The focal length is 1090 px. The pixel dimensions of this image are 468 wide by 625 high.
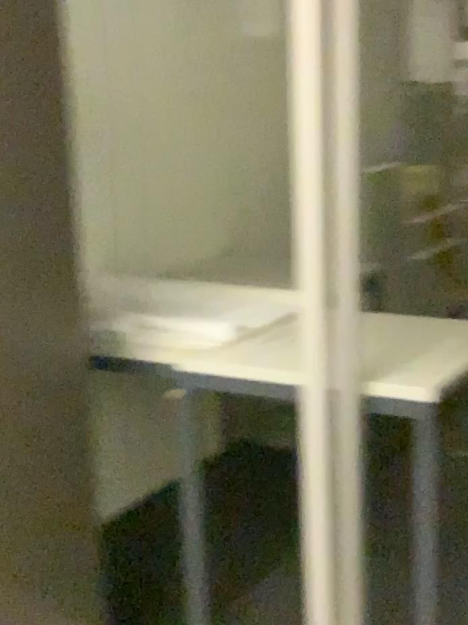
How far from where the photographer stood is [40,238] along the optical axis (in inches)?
82.5

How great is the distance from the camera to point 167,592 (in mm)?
2887

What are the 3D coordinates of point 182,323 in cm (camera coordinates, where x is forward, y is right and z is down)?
(272, -13, 3)

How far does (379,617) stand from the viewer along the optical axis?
8.59 feet

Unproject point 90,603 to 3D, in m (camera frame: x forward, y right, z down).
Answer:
(2.45, -0.32, 0.66)

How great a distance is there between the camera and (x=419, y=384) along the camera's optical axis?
225cm

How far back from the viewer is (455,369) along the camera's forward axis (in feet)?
7.71

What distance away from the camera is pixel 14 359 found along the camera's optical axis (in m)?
2.10

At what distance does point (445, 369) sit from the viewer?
7.63ft

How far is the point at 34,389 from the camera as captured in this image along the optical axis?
215 cm

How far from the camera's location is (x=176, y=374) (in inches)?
98.5
